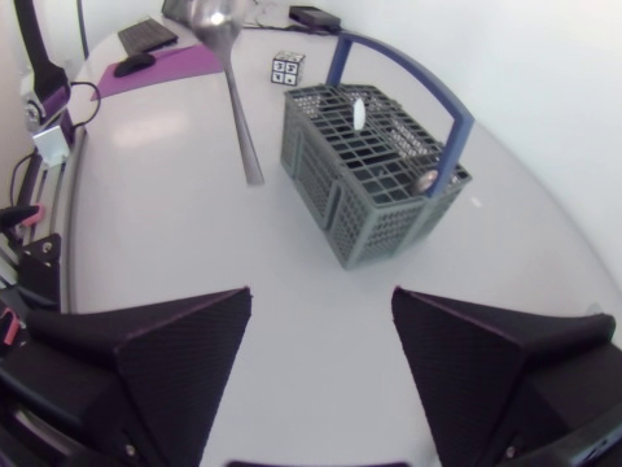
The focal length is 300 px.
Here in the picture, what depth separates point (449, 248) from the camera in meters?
0.39

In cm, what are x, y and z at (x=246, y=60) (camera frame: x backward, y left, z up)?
(-67.4, 17.6, 45.6)

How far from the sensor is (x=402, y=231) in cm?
30.9

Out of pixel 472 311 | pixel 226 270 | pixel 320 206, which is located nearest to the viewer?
pixel 472 311

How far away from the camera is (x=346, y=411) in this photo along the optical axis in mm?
251

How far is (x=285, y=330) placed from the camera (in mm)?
296

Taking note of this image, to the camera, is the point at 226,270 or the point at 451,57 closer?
the point at 226,270

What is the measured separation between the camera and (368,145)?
299 mm

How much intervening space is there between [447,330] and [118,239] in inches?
15.18

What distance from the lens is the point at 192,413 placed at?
2.67 inches

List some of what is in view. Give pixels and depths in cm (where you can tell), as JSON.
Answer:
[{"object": "basket", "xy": [363, 195], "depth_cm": 25.8}, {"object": "spoon", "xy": [242, 131]}]

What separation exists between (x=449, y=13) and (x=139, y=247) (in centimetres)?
89.6

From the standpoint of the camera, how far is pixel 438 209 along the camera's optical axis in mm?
314

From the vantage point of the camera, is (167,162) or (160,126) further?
(160,126)

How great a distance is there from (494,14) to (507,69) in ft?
0.49

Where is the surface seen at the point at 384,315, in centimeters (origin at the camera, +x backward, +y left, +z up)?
(-31.8, -8.2, -9.4)

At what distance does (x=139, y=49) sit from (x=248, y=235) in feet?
2.61

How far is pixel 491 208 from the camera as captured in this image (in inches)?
17.85
